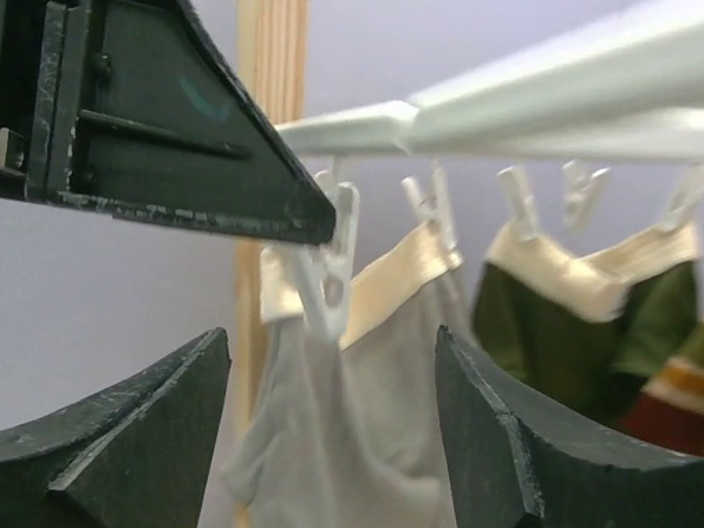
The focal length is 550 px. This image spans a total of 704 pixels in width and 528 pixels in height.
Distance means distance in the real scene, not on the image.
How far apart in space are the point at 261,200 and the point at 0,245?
29.1 centimetres

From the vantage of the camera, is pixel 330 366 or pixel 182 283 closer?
pixel 330 366

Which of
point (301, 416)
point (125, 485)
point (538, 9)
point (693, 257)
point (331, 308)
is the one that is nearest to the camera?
point (125, 485)

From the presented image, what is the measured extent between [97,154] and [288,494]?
0.224m

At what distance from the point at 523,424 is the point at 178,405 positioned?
0.214ft

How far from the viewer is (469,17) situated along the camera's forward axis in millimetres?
487

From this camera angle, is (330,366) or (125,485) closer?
(125,485)

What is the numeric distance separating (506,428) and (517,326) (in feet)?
1.169

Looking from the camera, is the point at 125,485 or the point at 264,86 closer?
the point at 125,485

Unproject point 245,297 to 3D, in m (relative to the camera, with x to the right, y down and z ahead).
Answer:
(-0.073, 0.023, 0.375)

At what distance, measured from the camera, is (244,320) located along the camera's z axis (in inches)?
14.96

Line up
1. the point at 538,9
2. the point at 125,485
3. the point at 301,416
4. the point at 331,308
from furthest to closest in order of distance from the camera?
the point at 538,9 > the point at 301,416 > the point at 331,308 > the point at 125,485

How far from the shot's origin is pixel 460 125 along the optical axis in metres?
0.137

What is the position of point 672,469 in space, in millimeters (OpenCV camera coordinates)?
(24, 15, 40)

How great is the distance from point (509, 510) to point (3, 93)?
0.471 feet

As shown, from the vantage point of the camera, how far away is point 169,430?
0.102 meters

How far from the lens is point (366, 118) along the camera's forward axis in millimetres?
169

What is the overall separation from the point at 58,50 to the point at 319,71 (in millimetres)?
320

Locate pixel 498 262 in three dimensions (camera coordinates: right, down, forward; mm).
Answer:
(110, -1, 413)

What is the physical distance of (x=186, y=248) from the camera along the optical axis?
430 mm

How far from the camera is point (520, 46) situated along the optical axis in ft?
1.725

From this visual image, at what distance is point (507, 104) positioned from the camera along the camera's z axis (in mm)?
123

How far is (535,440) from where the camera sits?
7.5cm
